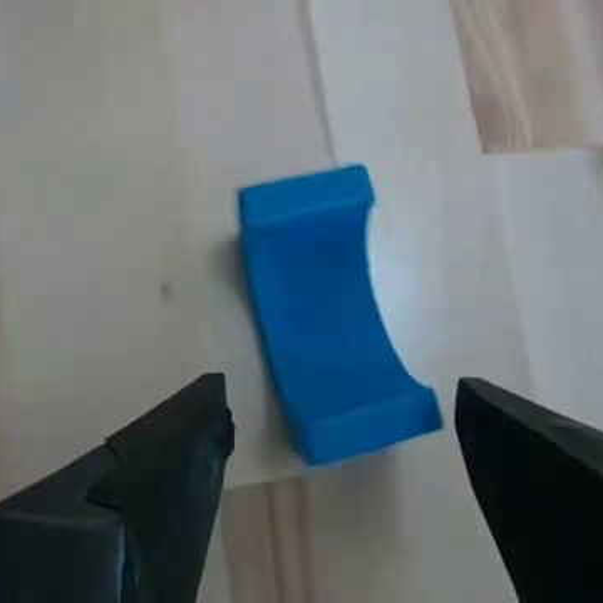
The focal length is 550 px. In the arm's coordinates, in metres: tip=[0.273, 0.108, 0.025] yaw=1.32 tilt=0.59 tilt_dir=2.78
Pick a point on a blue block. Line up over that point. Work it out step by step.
Blue block: at (357, 402)
Going straight down, the gripper lands at: (345, 399)
Offset right in the picture ~ 0.003 m
Offset up in the picture ~ 0.000 m
Picture right, in the arm's axes = (cos(yaw), sin(yaw)) = (cos(1.32), sin(1.32)) = (0.248, 0.969)
Picture up, in the arm's axes = (-sin(yaw), cos(yaw)) = (-0.969, 0.248)
Move = offset right * picture right + offset up * picture up = 0.003 * (0.248, 0.969) + 0.000 * (-0.969, 0.248) = (0.001, 0.003) m
New position = tip + move = (0.273, 0.108) + (0.001, 0.003) = (0.274, 0.111) m
Distance to move = sqrt(0.001**2 + 0.003**2) = 0.003 m
Lined up before the move (within 0.02 m)? 0.003 < 0.02, so yes
